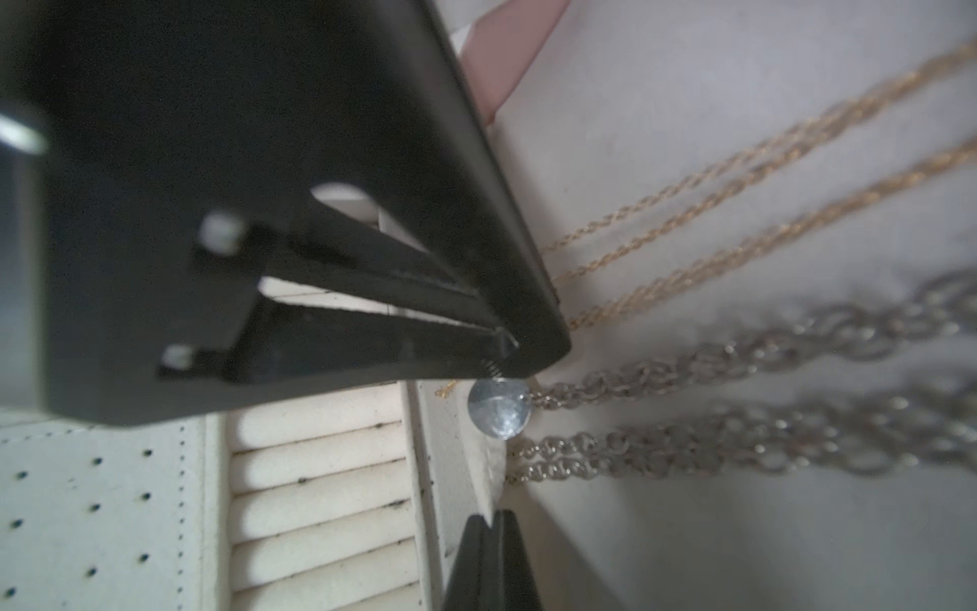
**How far must I push the gripper forward so the fingertips line up with the round silver disc in m? Answer in JSON.**
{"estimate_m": 0.007}

**Looking at the wrist camera feed, what's the up/down separation between the round silver disc and the gripper's pointing line in m? Answer in JSON. Positive means down.**
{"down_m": -0.026}

**The gripper needs to line up with the round silver disc; what side-to-side move does that take in m? Answer in JSON. Positive means right.**
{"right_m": 0.003}

